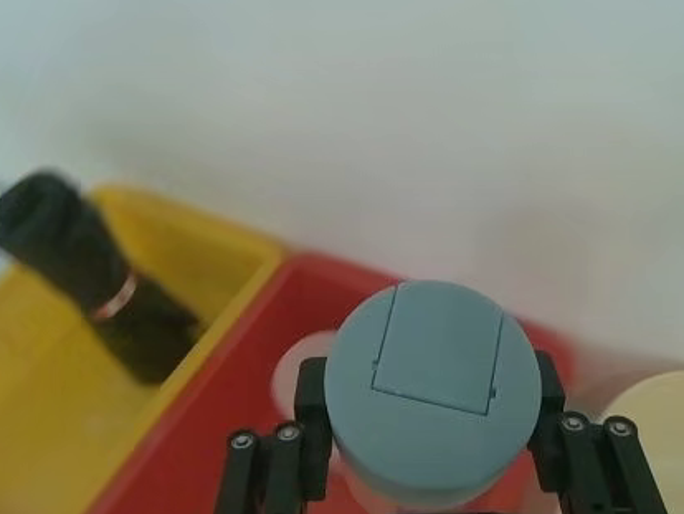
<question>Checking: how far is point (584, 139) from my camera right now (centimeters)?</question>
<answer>The depth is 23.0cm.</answer>
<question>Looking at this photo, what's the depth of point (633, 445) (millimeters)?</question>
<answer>Roughly 141mm from the viewpoint.</answer>
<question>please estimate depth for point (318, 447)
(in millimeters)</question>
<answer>151mm, roughly.</answer>
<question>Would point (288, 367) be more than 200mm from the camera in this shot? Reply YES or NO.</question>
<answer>YES</answer>
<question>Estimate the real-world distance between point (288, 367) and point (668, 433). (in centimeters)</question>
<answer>Straight line: 19.5cm.</answer>
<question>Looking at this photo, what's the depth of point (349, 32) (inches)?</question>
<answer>It's roughly 10.1in from the lens.</answer>
